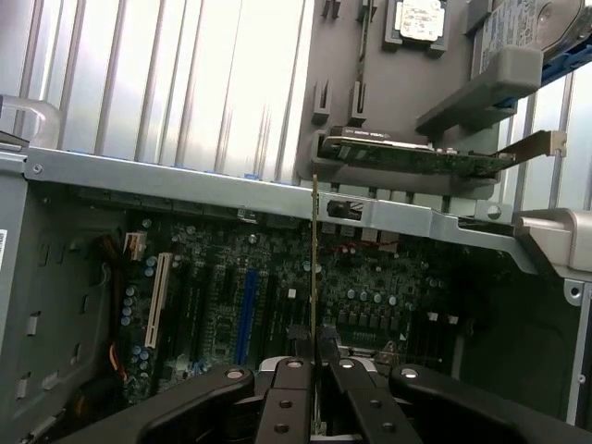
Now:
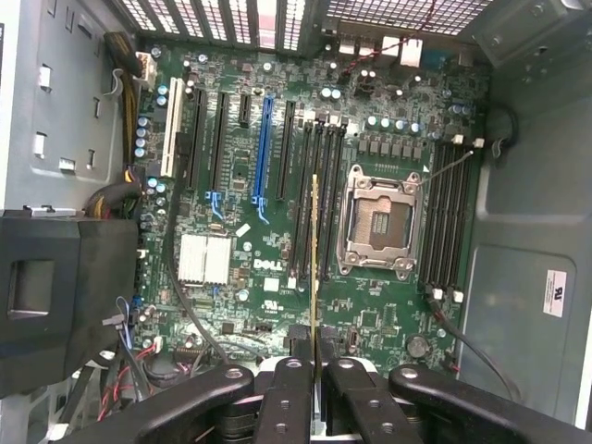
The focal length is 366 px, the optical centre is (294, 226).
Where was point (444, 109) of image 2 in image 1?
[421, 280]
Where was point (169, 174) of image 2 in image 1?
[153, 345]
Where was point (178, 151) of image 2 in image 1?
[163, 322]
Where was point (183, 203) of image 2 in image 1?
[166, 366]
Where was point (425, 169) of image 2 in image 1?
[402, 337]
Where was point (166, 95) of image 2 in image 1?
[153, 268]
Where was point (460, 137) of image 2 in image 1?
[434, 315]
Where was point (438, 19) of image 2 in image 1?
hidden
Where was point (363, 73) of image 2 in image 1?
[344, 250]
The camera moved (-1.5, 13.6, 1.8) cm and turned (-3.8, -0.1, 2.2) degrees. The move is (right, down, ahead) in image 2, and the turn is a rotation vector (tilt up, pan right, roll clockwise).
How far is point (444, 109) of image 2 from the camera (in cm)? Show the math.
Match in image 1: (421, 280)
Lens distortion: small
Without the rotation = (421, 280) rotated by (3.8, 0.1, -2.2) degrees = (422, 251)
Parallax in y = 251 − 109 = 142 px
Pixels from centre = 251 − 226 = 25 px
Depth = (focal length × move down − pixels from centre × move ahead) / parallax = (366 × 13.6 − 25 × 1.8) / 142 = (4977.6 − 45) / 142 = 4932.6 / 142 = 34.7 cm
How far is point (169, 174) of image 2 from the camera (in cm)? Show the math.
Match in image 1: (153, 345)
Lens distortion: small
Without the rotation = (153, 345) rotated by (3.8, 0.1, -2.2) degrees = (161, 324)
Parallax in y = 324 − 174 = 150 px
Pixels from centre = 324 − 226 = 98 px
Depth = (focal length × move down − pixels from centre × move ahead) / parallax = (366 × 13.6 − 98 × 1.8) / 150 = (4977.6 − 176.4) / 150 = 4801.2 / 150 = 32.0 cm
